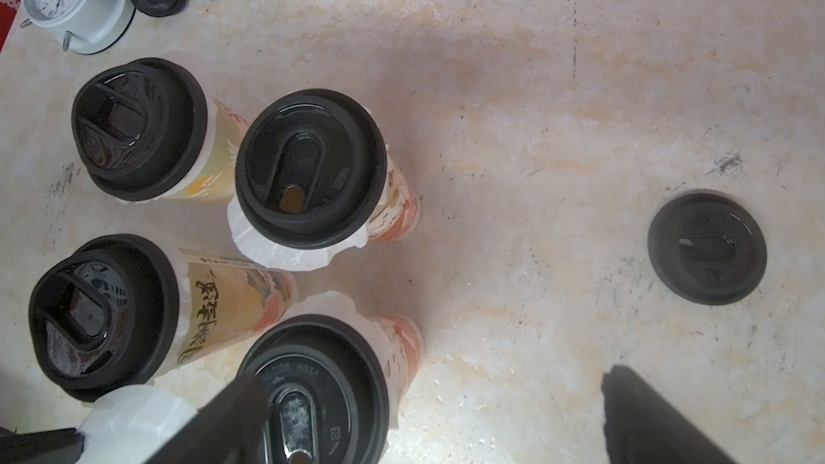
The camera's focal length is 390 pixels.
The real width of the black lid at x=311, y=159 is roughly 3.3 in.
